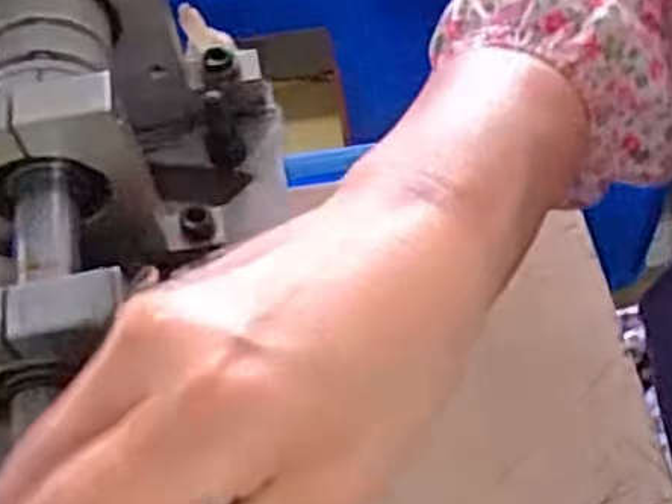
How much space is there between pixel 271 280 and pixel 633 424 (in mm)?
252

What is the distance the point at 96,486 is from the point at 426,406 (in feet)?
0.246

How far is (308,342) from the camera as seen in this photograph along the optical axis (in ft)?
0.669

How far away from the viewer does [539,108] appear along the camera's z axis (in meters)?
0.277

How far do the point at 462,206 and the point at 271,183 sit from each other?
169 millimetres

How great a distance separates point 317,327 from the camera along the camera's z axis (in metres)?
0.206

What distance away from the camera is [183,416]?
0.192 meters

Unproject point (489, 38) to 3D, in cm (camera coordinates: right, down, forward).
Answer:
(4.8, -6.6, 30.4)

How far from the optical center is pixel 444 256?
9.32 inches

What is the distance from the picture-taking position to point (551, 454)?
1.353 feet

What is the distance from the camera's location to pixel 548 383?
432 millimetres

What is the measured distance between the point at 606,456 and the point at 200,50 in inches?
9.37

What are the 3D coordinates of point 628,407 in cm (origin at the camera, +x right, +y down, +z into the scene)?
(12.7, 6.7, 42.2)

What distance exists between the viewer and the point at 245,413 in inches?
7.72

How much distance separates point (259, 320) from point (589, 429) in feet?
0.833

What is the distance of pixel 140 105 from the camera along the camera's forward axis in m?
0.392

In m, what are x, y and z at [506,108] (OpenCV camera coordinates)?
(0.049, -0.041, 0.277)
